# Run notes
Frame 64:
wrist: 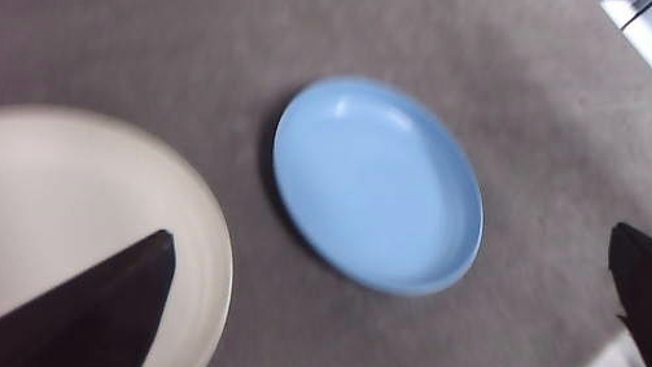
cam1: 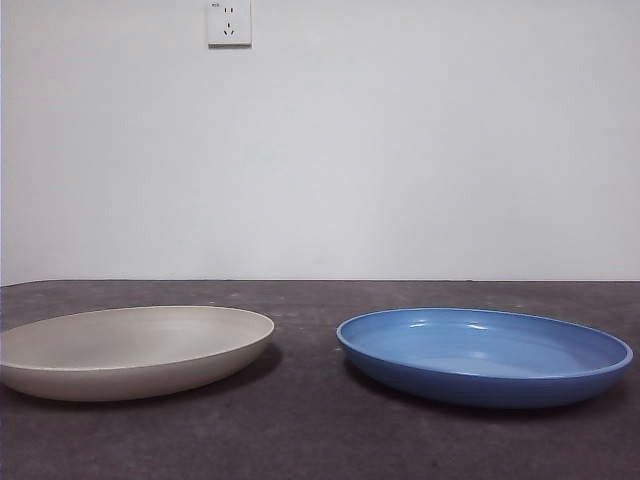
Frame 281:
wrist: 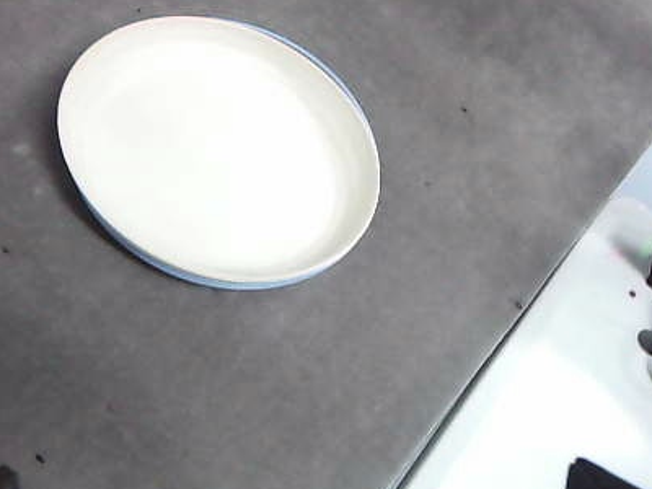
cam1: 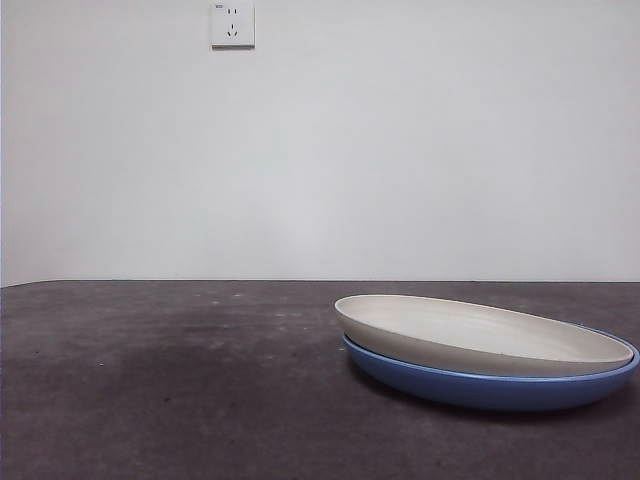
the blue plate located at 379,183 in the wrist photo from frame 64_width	19.9 cm
